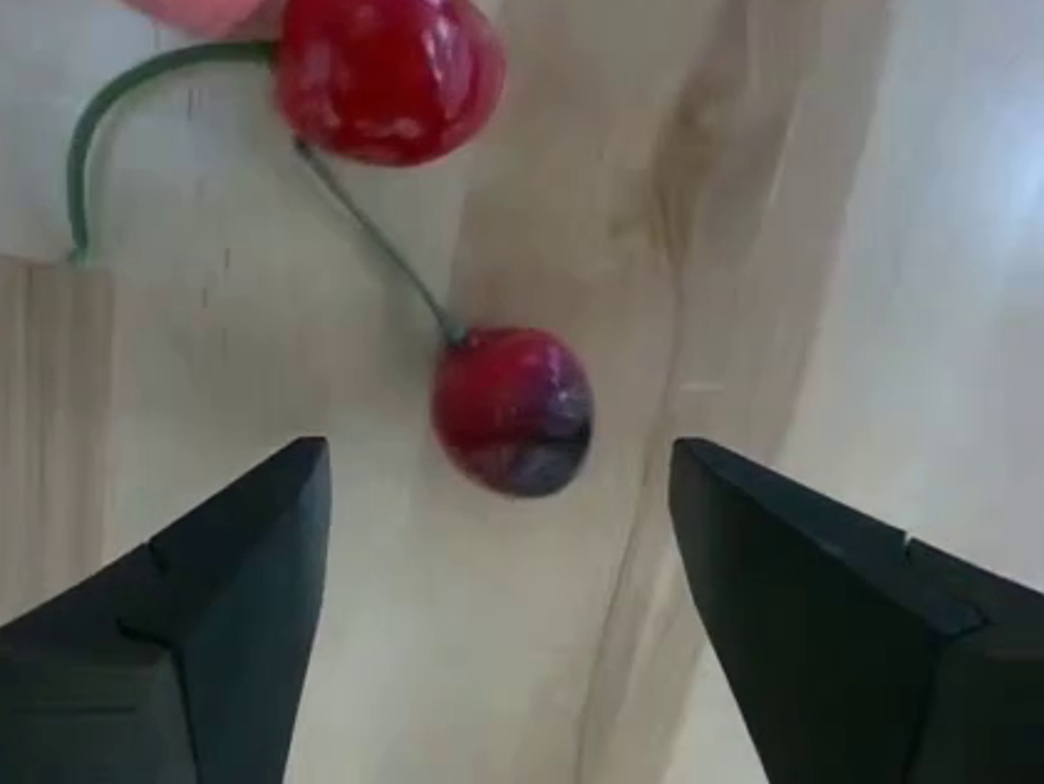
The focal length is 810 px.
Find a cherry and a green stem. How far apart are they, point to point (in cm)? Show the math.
Cherry: at (390, 53), depth ≈ 8.5 cm
Green stem: at (254, 50), depth ≈ 9.9 cm
Offset in the image plane ≈ 1.8 cm
Depth offset = 9.9 - 8.5 = 1.4 cm
Distance = √(offset in the image plane² + depth offset²) = √(1.8² + 1.4²) = 2.3 cm
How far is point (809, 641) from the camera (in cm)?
7.7
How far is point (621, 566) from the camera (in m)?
0.131
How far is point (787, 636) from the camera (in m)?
0.080
